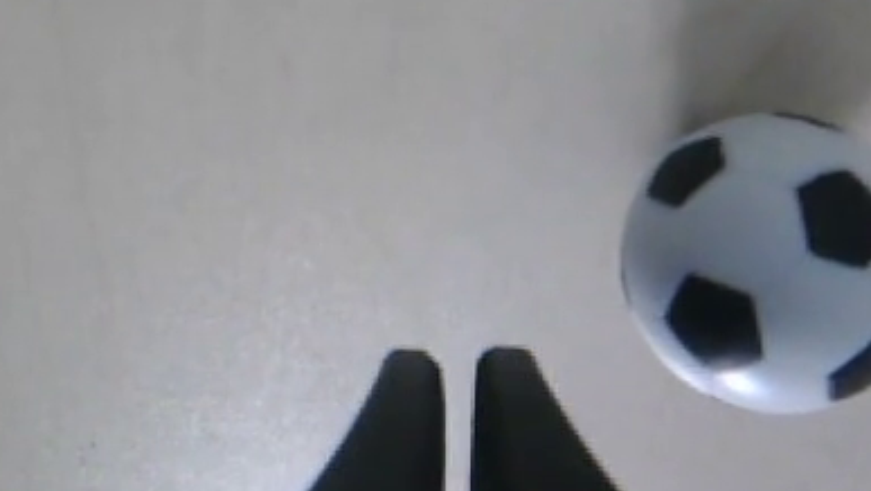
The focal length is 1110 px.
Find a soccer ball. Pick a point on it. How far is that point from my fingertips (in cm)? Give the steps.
Where the fingertips would meet: at (462, 430), depth ≈ 12.0 cm
Soccer ball: at (777, 239), depth ≈ 11.9 cm
Ahead = object depth - fingertip depth = 11.9 - 12.0 = -0.1 cm
Right of the fingertips ≈ 3.4 cm
Down from the fingertips ≈ -2.1 cm
Distance = √(ahead² + right² + down²) = √((-0.1)² + 3.4² + (-2.1)²) = 4.0 cm
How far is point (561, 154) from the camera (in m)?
0.148
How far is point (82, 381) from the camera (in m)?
0.175
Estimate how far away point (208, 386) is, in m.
0.175
